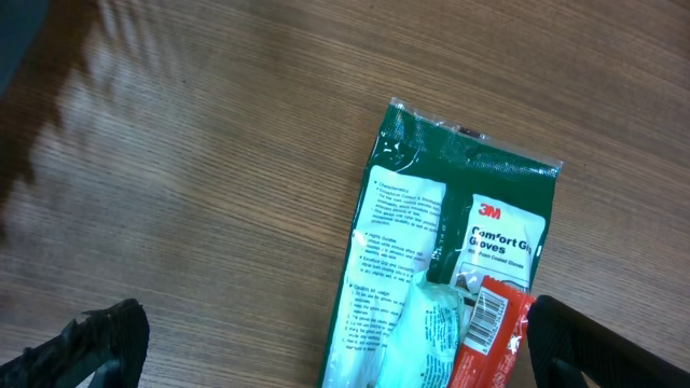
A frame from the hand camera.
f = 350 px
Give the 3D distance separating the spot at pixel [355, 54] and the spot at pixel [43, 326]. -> 25.6cm
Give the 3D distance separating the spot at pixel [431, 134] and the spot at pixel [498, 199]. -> 6.4cm
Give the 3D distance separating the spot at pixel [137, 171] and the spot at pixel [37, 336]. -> 10.8cm
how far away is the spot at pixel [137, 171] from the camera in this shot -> 21.6cm
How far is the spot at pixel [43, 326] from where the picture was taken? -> 20.0cm
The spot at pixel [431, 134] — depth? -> 23.9cm
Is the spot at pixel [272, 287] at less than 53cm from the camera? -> yes
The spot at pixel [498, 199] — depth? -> 23.7cm
